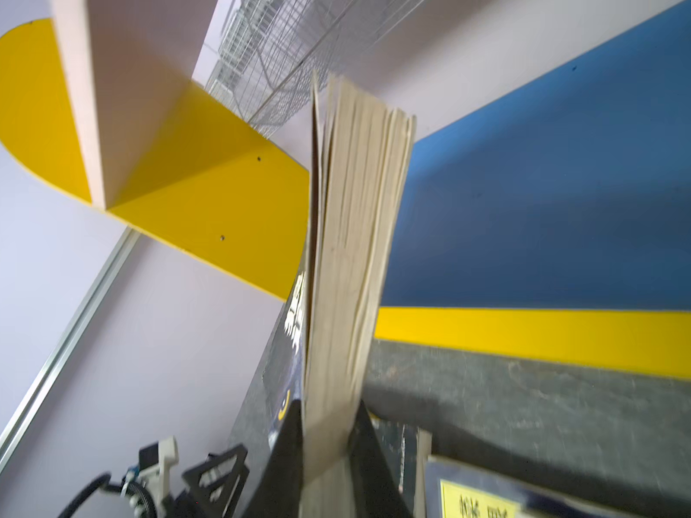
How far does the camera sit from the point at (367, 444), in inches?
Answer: 2.9
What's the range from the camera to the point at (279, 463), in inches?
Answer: 2.6
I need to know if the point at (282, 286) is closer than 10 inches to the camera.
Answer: no
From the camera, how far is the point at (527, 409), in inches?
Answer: 11.7
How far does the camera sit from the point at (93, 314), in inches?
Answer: 21.9
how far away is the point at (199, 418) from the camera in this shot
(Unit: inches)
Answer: 27.4
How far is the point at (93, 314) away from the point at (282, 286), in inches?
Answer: 17.4
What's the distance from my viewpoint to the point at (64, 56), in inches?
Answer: 4.5
